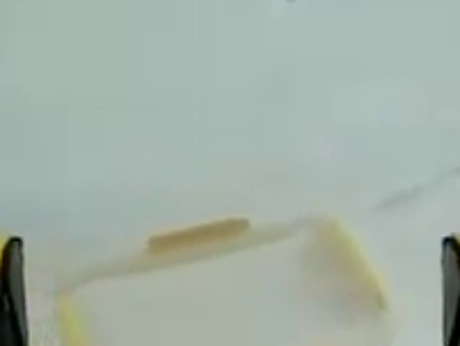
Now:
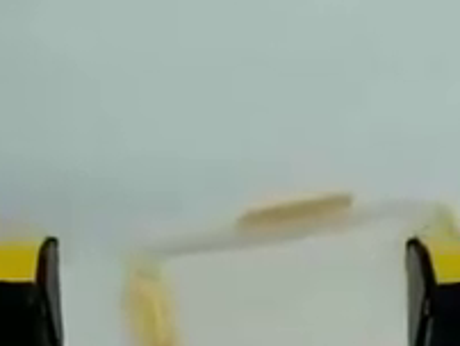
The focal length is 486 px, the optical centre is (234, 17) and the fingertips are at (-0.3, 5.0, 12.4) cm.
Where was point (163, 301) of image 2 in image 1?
[79, 319]
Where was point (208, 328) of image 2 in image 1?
[122, 341]
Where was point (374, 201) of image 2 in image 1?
[287, 218]
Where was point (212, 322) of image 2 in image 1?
[126, 335]
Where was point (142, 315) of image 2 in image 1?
[65, 330]
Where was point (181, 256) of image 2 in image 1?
[99, 279]
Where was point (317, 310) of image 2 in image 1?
[220, 321]
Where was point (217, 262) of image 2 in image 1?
[131, 284]
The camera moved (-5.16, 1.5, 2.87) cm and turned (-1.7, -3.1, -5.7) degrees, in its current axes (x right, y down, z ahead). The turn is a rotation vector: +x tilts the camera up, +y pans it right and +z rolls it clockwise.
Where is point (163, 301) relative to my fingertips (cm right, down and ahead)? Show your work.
Same point in image 1: (79, 319)
Lens distortion: too large to triangulate
Estimated depth ≈ 20.6 cm
Right of the camera ≈ -3.5 cm
Down from the camera ≈ 13.9 cm
From the fingertips = (right, down, depth) - fingertips = (-3.5, 13.9, 20.6) - (-0.3, 5.0, 12.4) = (-3.2, 8.9, 8.2) cm
Would the fingertips close on that exact spot? no
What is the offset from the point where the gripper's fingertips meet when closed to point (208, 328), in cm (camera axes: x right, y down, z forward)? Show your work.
Same point in image 1: (122, 341)
Lens distortion: too large to triangulate
Estimated depth ≈ 19.5 cm
Right of the camera ≈ -1.3 cm
Down from the camera ≈ 14.7 cm
From the fingertips = (right, down, depth) - fingertips = (-1.3, 14.7, 19.5) - (-0.3, 5.0, 12.4) = (-1.0, 9.7, 7.1) cm
Would the fingertips close on that exact spot? no
